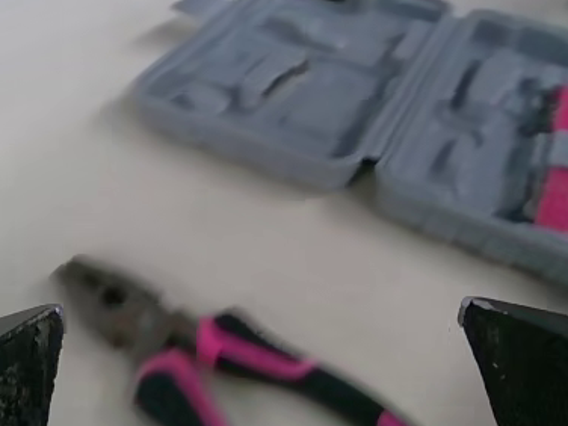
The surface at (x=293, y=46) and the surface at (x=407, y=213) are 14.9 cm apart.
The camera depth at the surface at (x=481, y=82) is 33.9 cm.
Of the surface at (x=407, y=213) and the surface at (x=434, y=55), the one sitting further away is the surface at (x=434, y=55).
The real-world distance between the surface at (x=481, y=82) and the surface at (x=508, y=130) is approximately 4.3 cm.
As the crow flies, the surface at (x=506, y=385) to the surface at (x=434, y=55) is 29.5 cm.
As for the surface at (x=293, y=46) and the surface at (x=506, y=385), the farther away is the surface at (x=293, y=46).
